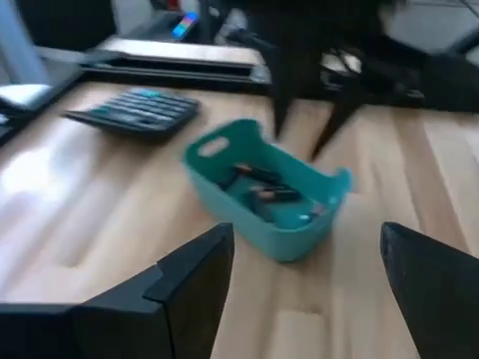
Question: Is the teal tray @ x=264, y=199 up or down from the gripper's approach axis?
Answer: down

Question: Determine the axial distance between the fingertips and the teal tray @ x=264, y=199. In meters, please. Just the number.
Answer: 0.221

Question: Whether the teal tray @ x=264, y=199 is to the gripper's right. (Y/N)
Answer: N

